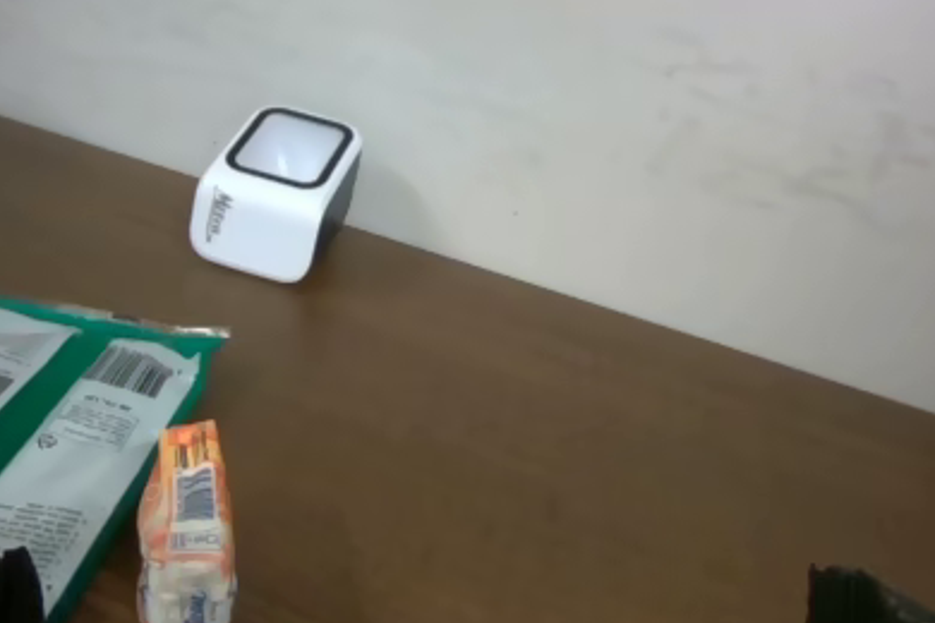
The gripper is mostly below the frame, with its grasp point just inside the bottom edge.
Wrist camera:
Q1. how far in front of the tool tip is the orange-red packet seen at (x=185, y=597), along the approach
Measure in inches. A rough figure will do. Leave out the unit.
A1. 5

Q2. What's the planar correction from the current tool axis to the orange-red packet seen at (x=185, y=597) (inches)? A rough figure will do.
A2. 3 left, then 5 down

